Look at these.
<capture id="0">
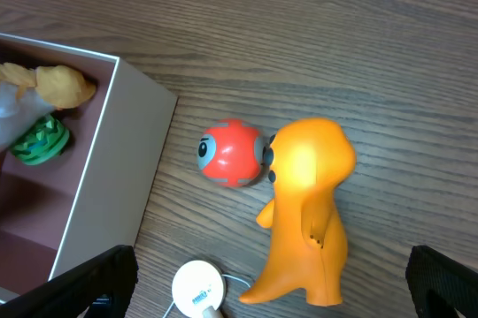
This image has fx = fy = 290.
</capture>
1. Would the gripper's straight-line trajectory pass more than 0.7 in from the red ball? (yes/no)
Yes
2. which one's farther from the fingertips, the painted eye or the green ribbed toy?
green ribbed toy
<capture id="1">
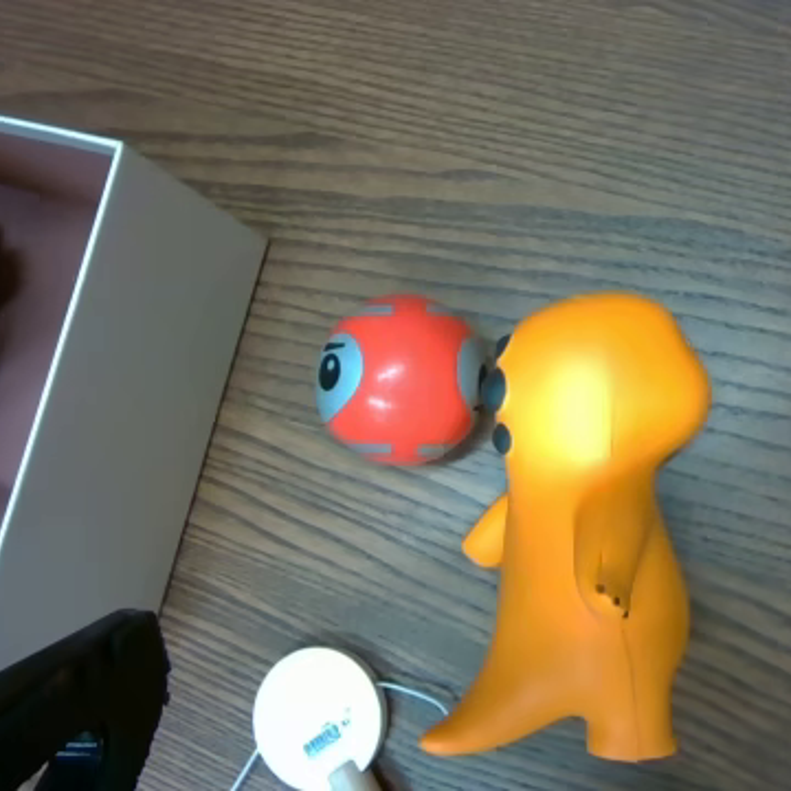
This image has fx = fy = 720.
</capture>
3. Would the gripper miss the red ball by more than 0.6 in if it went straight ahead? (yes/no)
Yes
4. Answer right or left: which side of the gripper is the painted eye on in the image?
left
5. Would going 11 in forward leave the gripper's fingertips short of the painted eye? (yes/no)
No
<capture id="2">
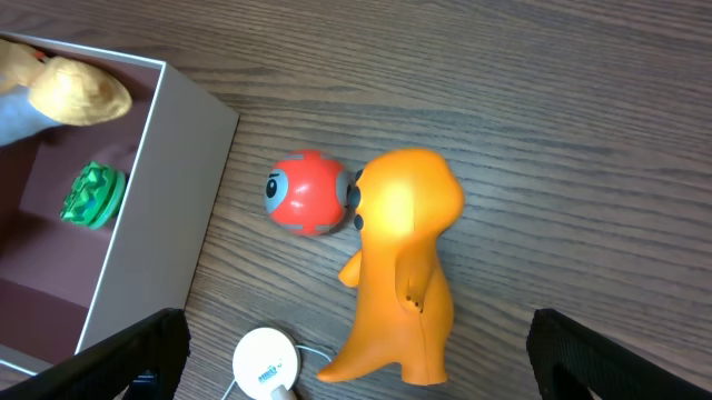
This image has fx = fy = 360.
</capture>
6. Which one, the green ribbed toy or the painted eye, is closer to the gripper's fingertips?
painted eye
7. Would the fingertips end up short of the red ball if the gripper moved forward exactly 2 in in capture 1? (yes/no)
Yes
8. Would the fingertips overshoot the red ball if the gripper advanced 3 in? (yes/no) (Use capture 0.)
No
